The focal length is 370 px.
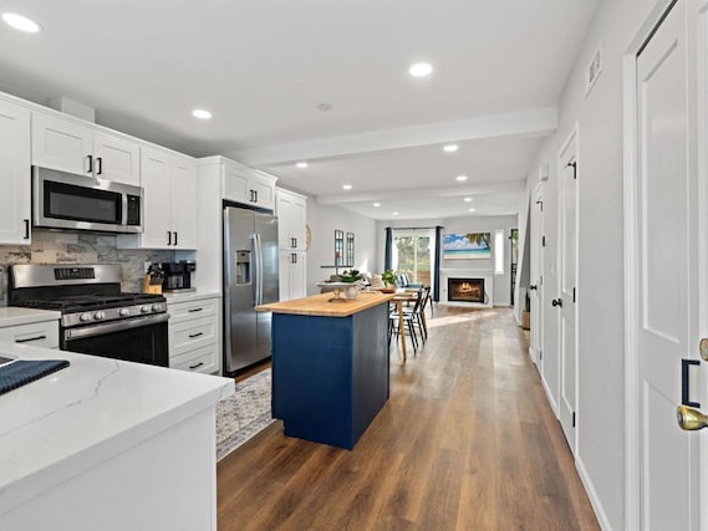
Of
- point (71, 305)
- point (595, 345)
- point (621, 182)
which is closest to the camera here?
point (621, 182)

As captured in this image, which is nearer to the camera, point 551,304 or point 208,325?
point 551,304

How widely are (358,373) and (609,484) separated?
56.2 inches

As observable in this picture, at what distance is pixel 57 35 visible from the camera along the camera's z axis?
207 cm

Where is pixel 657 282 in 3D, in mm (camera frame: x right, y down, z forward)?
(1041, 60, 1261)

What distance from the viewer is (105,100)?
114 inches

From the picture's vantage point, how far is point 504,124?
323 cm

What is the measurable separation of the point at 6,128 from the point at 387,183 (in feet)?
15.0

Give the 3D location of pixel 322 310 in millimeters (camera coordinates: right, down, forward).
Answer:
(-200, 288, 2359)

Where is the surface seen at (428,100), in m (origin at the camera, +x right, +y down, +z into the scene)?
(0.60, -1.32, 2.94)

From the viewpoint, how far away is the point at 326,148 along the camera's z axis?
12.7 feet

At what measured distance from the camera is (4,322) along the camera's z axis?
2.12 metres

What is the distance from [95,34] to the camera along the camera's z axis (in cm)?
206

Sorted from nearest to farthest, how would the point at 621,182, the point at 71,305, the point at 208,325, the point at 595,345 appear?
1. the point at 621,182
2. the point at 595,345
3. the point at 71,305
4. the point at 208,325

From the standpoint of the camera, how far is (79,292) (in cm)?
307

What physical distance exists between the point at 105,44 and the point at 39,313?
1.70m

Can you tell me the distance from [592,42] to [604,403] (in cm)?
185

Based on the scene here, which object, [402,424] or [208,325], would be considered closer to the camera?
[402,424]

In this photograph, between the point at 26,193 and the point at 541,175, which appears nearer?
the point at 26,193

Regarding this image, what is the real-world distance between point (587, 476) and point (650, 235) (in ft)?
4.55

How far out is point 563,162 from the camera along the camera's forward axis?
271 centimetres

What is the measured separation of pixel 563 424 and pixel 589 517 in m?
0.99

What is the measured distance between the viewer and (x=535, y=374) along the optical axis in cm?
393
